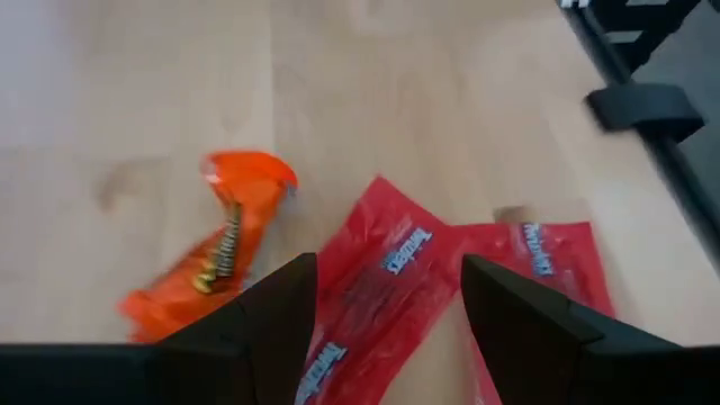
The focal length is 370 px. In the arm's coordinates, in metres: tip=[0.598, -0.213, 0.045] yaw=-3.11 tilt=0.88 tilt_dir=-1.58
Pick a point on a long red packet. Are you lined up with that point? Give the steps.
Long red packet: at (371, 297)
Spot straight below the gripper: (385, 301)
Offset right in the image ≈ -0.005 m
Offset up in the image ≈ 0.001 m
Image right, in the arm's axes = (cos(yaw), sin(yaw)) = (cos(-3.11), sin(-3.11)) = (-1.000, -0.032)
Image up, in the arm's axes = (-sin(yaw), cos(yaw)) = (0.032, -1.000)
Move = offset right · image right + offset up · image up = -0.005 · (-1.000, -0.032) + 0.001 · (0.032, -1.000) = (0.005, -0.001) m
Target = tip + move = (0.598, -0.213) + (0.005, -0.001) = (0.603, -0.214) m
Distance to move = √(0.005² + (-0.001)²) = 0.005 m
Lined up (within 0.02 m)? 0.005 < 0.02, so yes
